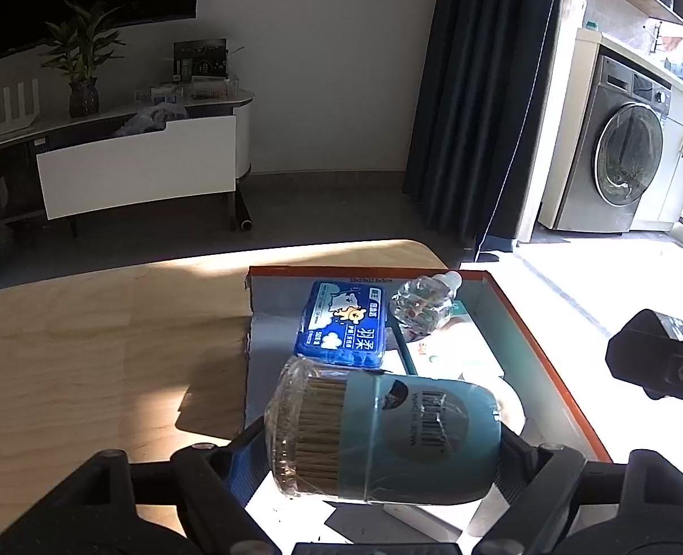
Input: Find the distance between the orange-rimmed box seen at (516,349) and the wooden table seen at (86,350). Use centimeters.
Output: 36 centimeters.
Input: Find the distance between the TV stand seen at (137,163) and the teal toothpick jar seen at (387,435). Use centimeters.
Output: 112 centimeters.
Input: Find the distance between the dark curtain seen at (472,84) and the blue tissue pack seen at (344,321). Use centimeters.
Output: 117 centimeters.
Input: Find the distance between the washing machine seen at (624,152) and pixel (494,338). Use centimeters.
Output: 164 centimeters.
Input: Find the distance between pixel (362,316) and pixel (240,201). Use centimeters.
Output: 129 centimeters.
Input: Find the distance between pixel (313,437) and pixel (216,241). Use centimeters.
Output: 124 centimeters.
